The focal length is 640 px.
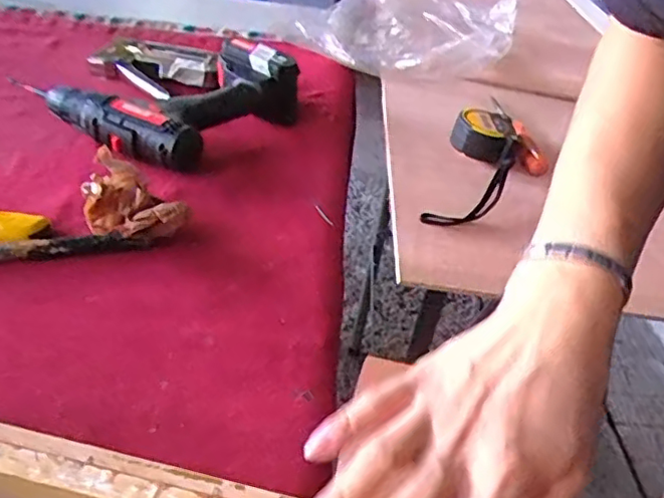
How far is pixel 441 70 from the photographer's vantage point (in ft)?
2.692

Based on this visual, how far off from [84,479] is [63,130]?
1.484ft

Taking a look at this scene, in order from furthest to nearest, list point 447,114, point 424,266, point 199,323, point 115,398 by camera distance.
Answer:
point 447,114
point 424,266
point 199,323
point 115,398

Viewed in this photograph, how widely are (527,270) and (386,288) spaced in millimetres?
1304

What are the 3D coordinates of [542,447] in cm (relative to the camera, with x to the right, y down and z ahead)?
(9.1, 8.6, 27.7)

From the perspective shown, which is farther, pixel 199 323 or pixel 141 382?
pixel 199 323

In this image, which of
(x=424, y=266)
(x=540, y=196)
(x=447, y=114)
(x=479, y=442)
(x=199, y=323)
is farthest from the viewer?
(x=447, y=114)

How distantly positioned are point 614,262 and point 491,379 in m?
0.091

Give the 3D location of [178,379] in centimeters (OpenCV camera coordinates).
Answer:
(-10.3, 8.7, 42.7)

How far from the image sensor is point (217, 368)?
44.1 cm

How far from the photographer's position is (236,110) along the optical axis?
68.8cm

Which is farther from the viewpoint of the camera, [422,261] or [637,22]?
[422,261]

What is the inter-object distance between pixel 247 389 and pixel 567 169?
0.248 meters

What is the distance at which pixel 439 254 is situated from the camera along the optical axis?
0.552 metres

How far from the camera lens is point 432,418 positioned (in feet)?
0.954

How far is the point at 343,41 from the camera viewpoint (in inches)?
36.06

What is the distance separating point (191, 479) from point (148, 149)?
377 mm

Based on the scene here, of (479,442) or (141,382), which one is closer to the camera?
(479,442)

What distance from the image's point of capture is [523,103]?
826mm

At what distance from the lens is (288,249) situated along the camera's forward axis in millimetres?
557

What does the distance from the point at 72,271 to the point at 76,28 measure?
1.721 feet

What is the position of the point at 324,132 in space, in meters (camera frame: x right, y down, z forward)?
(-0.008, -0.136, 0.748)

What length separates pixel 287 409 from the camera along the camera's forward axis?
425mm
